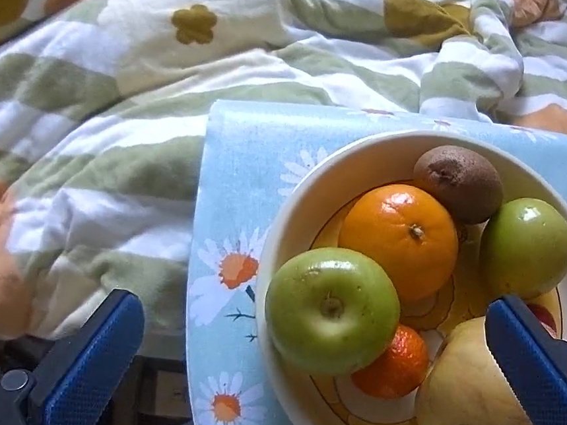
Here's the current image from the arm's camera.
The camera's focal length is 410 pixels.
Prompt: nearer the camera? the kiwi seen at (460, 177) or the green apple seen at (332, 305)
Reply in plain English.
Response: Should be the green apple.

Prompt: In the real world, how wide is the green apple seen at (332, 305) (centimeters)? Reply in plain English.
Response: Close to 5.0 cm.

